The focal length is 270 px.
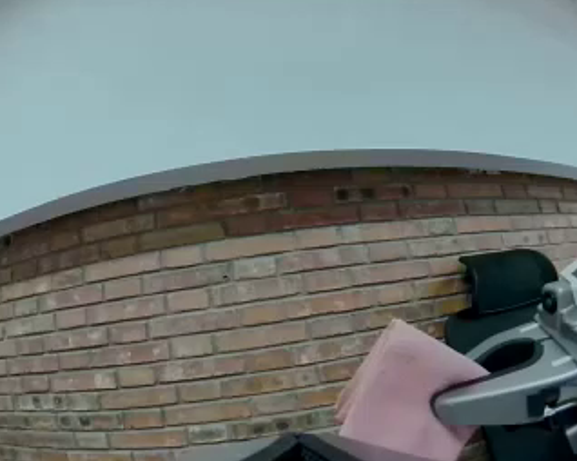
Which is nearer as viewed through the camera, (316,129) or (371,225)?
(316,129)

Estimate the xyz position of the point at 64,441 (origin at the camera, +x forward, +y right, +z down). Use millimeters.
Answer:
(505, -676, 570)

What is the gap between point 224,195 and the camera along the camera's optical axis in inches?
29.46

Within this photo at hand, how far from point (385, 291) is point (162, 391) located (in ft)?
2.13

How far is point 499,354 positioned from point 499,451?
1.745 feet

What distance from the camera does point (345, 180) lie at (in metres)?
0.78

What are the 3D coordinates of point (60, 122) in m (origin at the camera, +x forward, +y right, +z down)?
(0.648, -0.620, -0.338)

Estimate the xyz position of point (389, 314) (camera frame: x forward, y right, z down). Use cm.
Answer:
(67.3, 26.9, 21.4)

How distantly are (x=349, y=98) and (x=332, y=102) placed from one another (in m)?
0.04

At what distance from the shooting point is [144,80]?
2.254 feet

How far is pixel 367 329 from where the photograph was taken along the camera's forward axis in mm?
658

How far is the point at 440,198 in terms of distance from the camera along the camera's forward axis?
786 millimetres

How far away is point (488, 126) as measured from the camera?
709 millimetres

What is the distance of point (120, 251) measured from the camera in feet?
2.26

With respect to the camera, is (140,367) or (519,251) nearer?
(140,367)

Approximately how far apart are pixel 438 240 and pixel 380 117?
374 mm

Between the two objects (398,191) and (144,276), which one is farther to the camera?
(398,191)

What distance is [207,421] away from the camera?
22.13 inches

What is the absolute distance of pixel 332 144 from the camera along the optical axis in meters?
0.64

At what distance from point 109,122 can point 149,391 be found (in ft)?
2.31

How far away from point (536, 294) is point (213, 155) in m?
0.93
